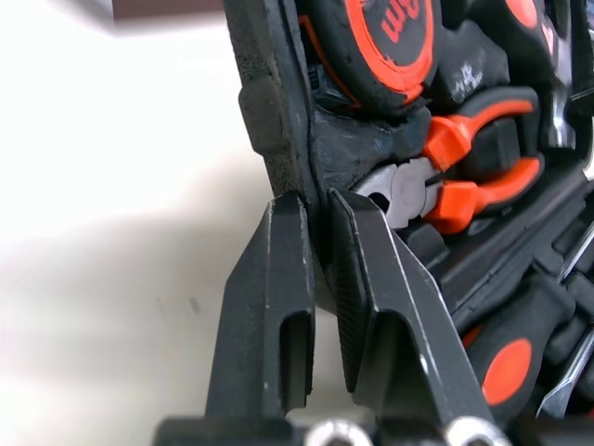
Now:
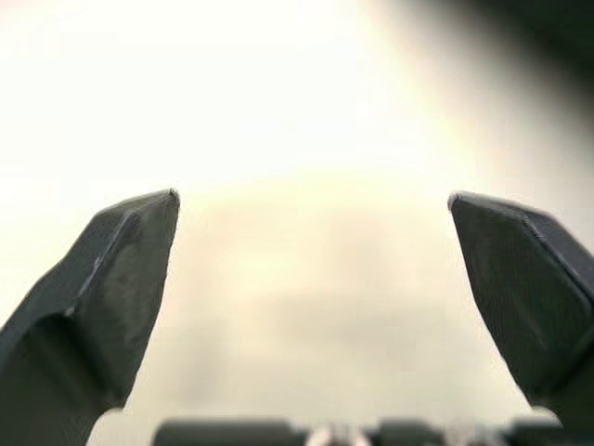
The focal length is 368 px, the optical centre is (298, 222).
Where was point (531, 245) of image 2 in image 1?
on the gripper
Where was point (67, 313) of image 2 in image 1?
on the gripper
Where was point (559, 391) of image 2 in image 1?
on the gripper
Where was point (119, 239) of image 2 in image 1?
on the gripper
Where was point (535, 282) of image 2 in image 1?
on the gripper
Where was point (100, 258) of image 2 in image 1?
on the gripper
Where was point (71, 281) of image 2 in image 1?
on the gripper
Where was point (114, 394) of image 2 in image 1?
on the gripper
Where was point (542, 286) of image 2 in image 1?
on the gripper
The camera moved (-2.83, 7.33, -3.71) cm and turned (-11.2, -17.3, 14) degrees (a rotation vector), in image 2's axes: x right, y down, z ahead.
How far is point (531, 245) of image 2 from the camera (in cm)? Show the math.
Same point in image 1: it moves with the camera, so can't triangulate
Depth: about 6.5 cm
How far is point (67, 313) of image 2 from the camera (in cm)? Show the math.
Same point in image 1: it moves with the camera, so can't triangulate
Depth: about 5.4 cm
